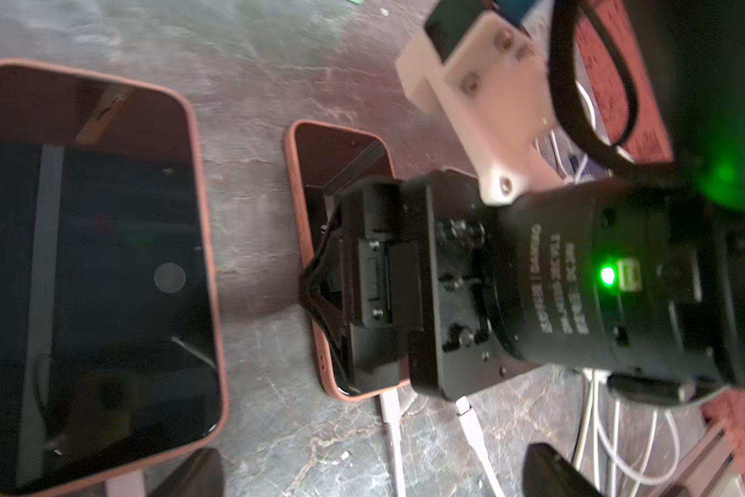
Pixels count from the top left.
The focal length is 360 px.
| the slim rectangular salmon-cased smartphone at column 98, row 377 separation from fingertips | 10.5 centimetres |
